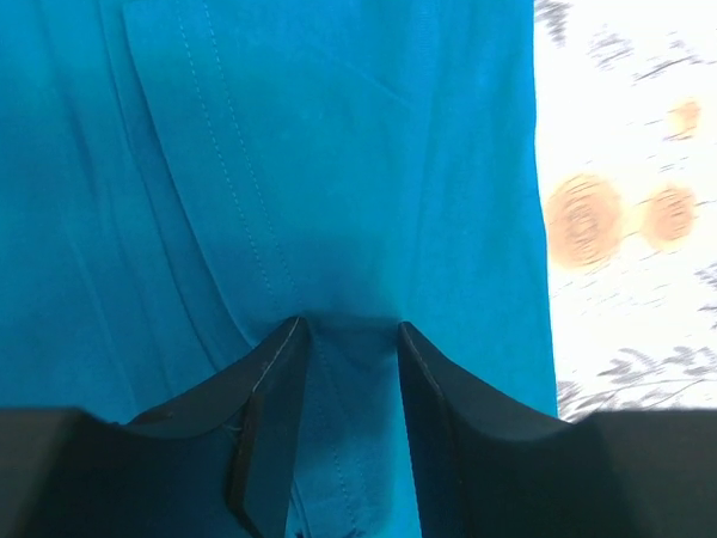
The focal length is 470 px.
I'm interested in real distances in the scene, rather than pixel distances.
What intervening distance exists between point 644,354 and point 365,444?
0.127 m

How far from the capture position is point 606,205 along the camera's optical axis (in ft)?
0.580

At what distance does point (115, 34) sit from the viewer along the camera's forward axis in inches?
4.83

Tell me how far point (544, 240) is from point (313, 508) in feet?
0.402

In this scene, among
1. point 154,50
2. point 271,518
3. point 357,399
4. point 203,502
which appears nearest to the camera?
point 203,502

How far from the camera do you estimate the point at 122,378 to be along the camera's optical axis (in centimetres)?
13.7

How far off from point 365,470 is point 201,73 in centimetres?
13.2

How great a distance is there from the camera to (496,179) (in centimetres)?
15.9

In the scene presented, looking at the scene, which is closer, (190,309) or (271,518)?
(271,518)

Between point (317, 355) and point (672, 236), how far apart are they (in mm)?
151

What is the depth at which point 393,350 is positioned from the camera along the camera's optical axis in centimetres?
15.5

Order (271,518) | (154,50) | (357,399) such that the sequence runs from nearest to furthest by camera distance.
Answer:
(271,518) < (154,50) < (357,399)

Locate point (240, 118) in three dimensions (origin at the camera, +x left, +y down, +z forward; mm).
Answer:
(33, -43, 133)

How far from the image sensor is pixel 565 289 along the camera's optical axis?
17.9 centimetres

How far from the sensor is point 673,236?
18.8 centimetres

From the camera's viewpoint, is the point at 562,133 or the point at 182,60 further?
the point at 562,133

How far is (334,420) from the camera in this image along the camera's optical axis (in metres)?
0.151

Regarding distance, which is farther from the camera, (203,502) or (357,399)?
(357,399)

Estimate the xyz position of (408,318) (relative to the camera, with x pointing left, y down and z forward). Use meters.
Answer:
(-0.016, 0.016, 0.155)

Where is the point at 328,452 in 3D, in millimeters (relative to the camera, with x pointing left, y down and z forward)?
(10, 60, 152)

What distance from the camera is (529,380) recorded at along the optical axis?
0.178 m

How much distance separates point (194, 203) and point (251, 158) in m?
0.021

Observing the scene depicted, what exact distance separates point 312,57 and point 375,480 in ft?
0.445
